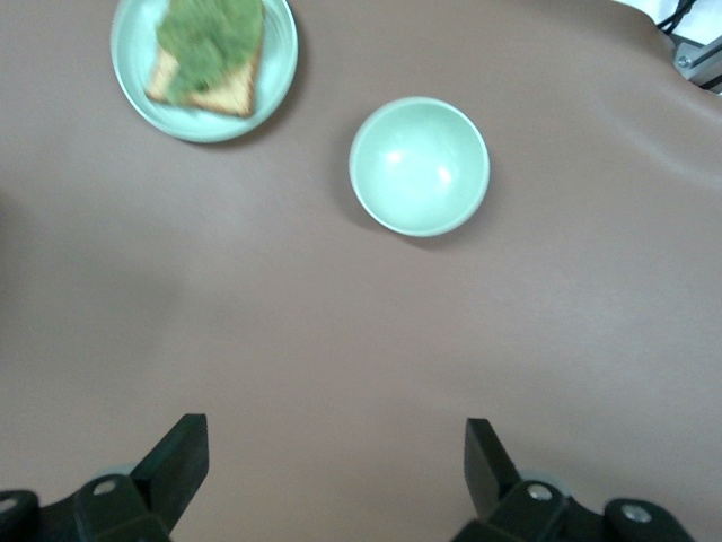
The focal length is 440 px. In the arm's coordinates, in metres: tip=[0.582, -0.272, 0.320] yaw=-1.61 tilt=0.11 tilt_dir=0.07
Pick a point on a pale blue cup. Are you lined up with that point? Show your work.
Pale blue cup: pixel (420, 155)
Spot straight below the gripper: (360, 338)
Gap right in the image ≈ 0.070 m
Gap up in the image ≈ 0.199 m
Image right, in the arm's axes = (cos(yaw), sin(yaw)) = (cos(-1.61), sin(-1.61)) = (-0.039, -0.999)
Image up, in the arm's axes = (-sin(yaw), cos(yaw)) = (0.999, -0.039)
Move = gap right × image right + gap up × image up = 0.070 × (-0.039, -0.999) + 0.199 × (0.999, -0.039) = (0.196, -0.078) m
Target = tip + move = (0.582, -0.272) + (0.196, -0.078) = (0.778, -0.350) m
Distance to move = √(0.196² + (-0.078)²) = 0.211 m
Lined up (within 0.02 m)? 0.211 ≥ 0.02, so no
